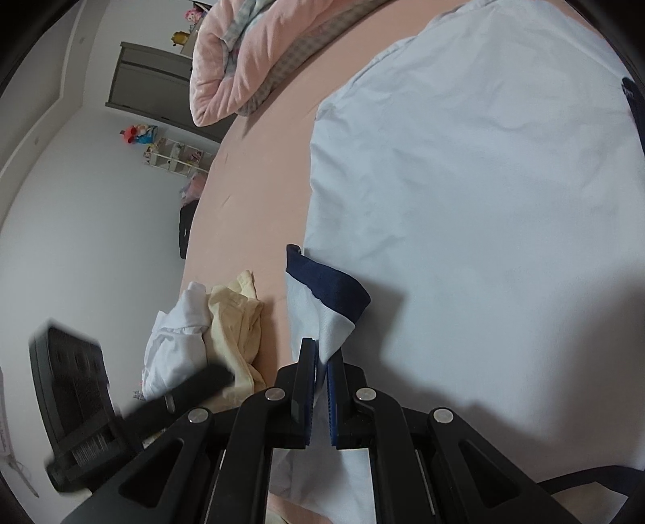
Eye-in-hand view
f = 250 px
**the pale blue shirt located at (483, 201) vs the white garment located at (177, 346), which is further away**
white garment

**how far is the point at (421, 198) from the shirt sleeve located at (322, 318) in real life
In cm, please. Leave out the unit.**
9.9

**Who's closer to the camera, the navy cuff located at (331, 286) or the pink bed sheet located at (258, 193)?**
navy cuff

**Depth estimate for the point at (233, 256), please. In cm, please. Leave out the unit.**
44.1

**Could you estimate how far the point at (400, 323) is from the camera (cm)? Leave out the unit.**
13.8

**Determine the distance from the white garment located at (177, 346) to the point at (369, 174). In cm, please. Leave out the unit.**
24.0

